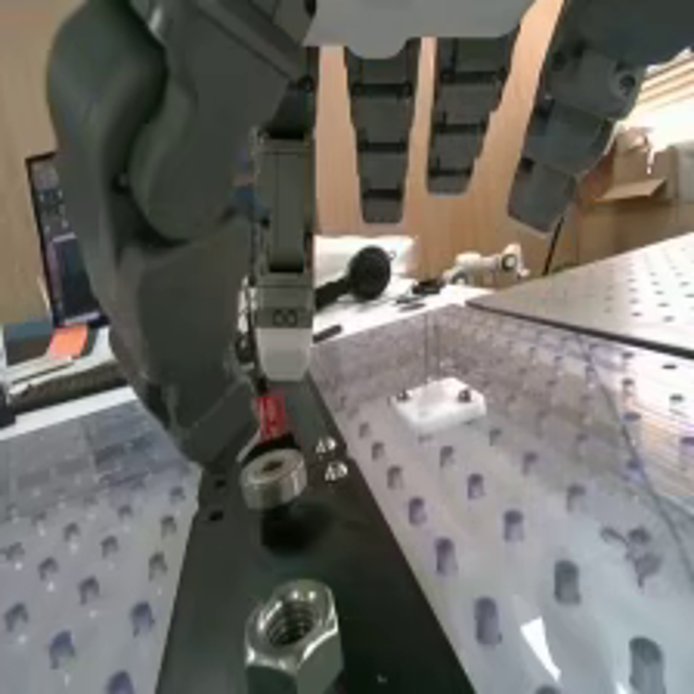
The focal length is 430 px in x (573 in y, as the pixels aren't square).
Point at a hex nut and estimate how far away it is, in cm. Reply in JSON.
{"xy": [295, 655], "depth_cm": 7.8}
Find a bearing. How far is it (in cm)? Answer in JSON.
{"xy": [274, 484], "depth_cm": 14.2}
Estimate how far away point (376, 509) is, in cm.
14.7
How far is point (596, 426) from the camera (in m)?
0.178
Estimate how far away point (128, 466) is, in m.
0.255
